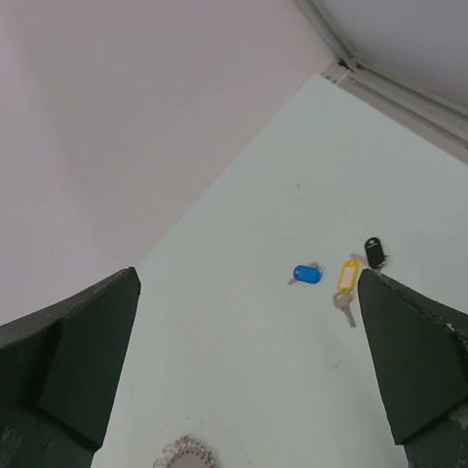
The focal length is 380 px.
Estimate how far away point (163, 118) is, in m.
0.743
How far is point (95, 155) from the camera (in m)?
0.746
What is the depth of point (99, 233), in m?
0.855
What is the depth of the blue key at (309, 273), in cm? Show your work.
Real span: about 4.4 cm
Edge pixels: (292, 273), (322, 273)
Apparent span = 322 - 292 = 30 px
Depth = focal length * real span / apparent span = 380 * 4.4 / 30 = 55.7 cm
